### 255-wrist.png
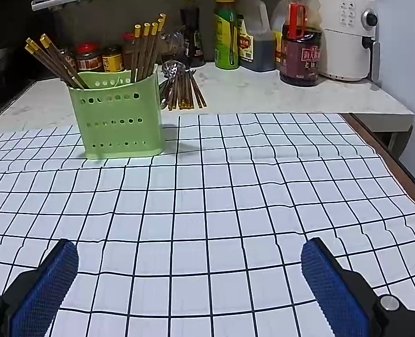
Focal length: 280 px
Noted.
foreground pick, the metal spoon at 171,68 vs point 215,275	point 215,275
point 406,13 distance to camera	565 millimeters
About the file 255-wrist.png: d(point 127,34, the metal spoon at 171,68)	197 millimeters
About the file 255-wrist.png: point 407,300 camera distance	231 millimeters
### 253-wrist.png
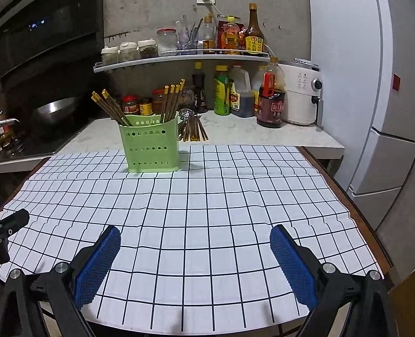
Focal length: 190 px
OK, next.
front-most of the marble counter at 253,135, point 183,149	point 183,149
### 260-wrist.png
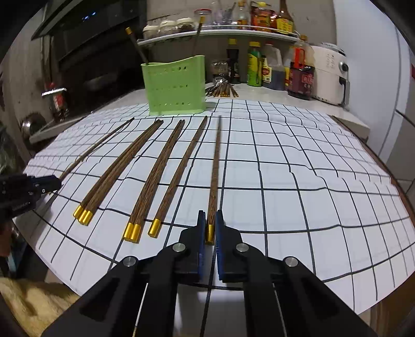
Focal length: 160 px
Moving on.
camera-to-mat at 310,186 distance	152 millimeters
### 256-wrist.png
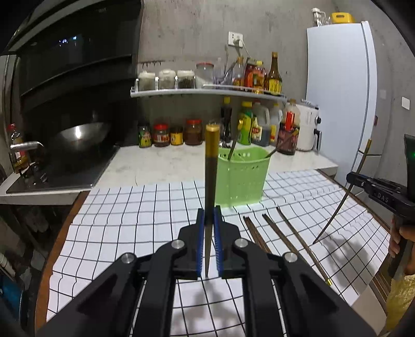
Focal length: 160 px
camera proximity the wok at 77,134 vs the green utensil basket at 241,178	the green utensil basket
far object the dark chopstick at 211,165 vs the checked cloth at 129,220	the checked cloth
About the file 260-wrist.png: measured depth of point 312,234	111 millimeters
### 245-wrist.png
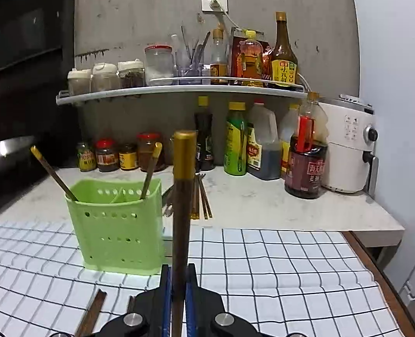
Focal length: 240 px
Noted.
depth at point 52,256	353 millimeters
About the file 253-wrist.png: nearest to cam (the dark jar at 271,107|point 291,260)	point 291,260
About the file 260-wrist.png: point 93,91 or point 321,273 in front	point 321,273
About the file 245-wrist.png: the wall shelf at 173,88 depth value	665 millimeters
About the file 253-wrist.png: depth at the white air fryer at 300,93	712 millimeters
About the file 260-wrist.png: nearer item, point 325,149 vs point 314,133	point 325,149
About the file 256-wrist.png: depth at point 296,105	726 millimeters
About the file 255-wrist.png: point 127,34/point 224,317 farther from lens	point 127,34
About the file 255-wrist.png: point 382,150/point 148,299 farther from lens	point 382,150
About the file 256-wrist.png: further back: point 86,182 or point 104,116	point 104,116
